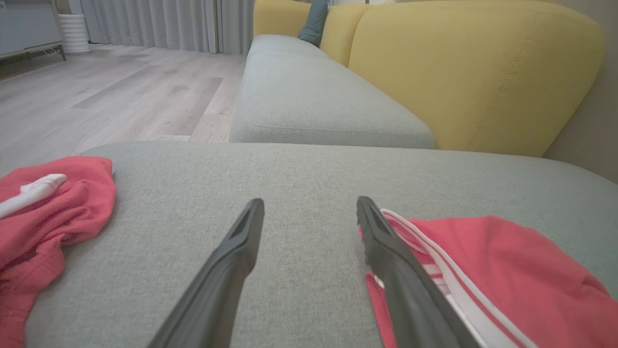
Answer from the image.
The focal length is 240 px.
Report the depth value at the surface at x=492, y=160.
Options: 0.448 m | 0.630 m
0.448 m
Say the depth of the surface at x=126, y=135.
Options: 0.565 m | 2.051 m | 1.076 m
1.076 m
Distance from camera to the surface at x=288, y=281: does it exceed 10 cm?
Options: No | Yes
Yes
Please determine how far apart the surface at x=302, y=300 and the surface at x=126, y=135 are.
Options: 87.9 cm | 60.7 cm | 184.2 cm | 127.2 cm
127.2 cm
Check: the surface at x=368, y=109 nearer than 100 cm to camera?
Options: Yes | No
Yes
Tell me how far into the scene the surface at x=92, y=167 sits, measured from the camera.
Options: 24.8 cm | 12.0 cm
24.8 cm
